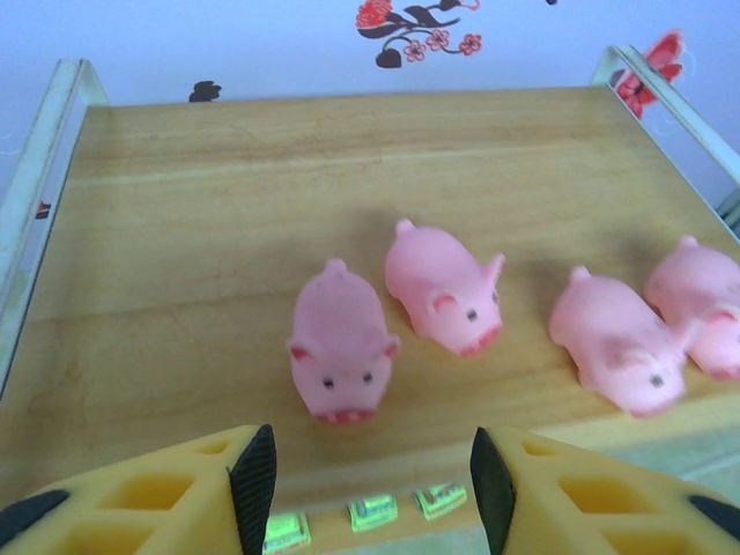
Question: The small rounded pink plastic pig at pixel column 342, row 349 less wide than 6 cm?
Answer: Yes.

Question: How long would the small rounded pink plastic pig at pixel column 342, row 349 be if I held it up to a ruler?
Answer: Roughly 5 cm.

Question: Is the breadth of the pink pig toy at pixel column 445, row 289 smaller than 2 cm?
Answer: No.

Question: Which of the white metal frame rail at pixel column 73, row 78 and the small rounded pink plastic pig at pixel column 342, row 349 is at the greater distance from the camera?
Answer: The white metal frame rail.

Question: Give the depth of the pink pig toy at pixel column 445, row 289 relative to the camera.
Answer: Roughly 14 cm.

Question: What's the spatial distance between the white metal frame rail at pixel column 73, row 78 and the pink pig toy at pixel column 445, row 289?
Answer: Roughly 19 cm.

